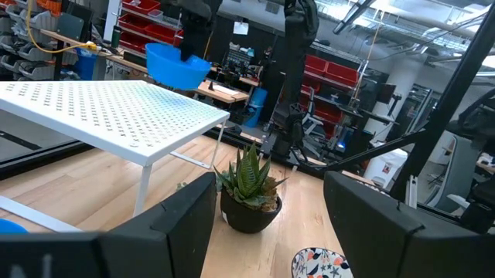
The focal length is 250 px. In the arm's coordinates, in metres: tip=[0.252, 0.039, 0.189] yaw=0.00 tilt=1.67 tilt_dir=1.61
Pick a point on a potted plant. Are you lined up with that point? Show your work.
Potted plant: pixel (250, 199)
Going straight down, the gripper lands: below the picture
Offset right in the picture ≈ 0.031 m
Offset up in the picture ≈ 0.228 m
Picture right, in the arm's axes = (cos(yaw), sin(yaw)) = (cos(0.00), sin(0.00)) = (1.000, 0.000)
Picture up, in the arm's axes = (-sin(yaw), cos(yaw)) = (0.000, 1.000)
Move = offset right × picture right + offset up × picture up = 0.031 × (1.000, 0.000) + 0.228 × (0.000, 1.000) = (0.031, 0.228) m
New position = tip + move = (0.252, 0.039) + (0.031, 0.228) = (0.283, 0.267) m
Length of the move = √(0.031² + 0.228²) = 0.230 m
Lined up (within 0.02 m)? 0.230 ≥ 0.02, so no
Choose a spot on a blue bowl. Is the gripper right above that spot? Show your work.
Blue bowl: pixel (181, 74)
Going straight down, the gripper lands: below the picture
Offset right in the picture ≈ -0.138 m
Offset up in the picture ≈ 0.330 m
Picture right, in the arm's axes = (cos(yaw), sin(yaw)) = (cos(0.00), sin(0.00)) = (1.000, 0.000)
Picture up, in the arm's axes = (-sin(yaw), cos(yaw)) = (0.000, 1.000)
Move = offset right × picture right + offset up × picture up = -0.138 × (1.000, 0.000) + 0.330 × (0.000, 1.000) = (-0.138, 0.330) m
New position = tip + move = (0.252, 0.039) + (-0.138, 0.330) = (0.114, 0.369) m
Length of the move = √((-0.138)² + 0.330²) = 0.358 m
Lined up (within 0.02 m)? 0.358 ≥ 0.02, so no
